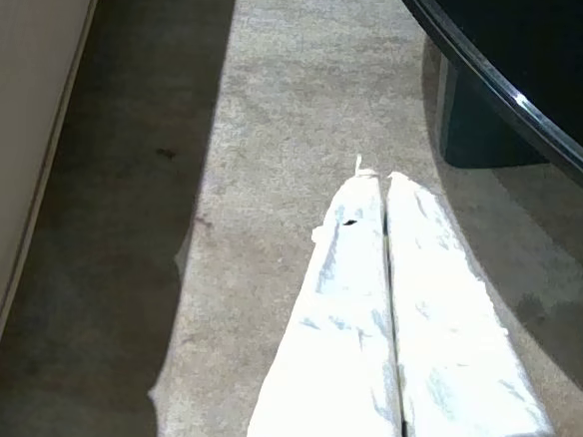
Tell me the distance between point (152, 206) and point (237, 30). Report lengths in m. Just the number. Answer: 0.288
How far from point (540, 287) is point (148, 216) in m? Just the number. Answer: 0.466
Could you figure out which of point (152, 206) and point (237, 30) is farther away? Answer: point (237, 30)
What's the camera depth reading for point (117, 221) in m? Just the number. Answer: 0.769
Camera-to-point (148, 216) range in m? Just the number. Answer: 0.774
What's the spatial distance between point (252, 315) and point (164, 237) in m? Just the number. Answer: 0.140
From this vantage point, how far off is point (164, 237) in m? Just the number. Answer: 0.761
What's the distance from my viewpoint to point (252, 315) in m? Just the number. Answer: 0.722
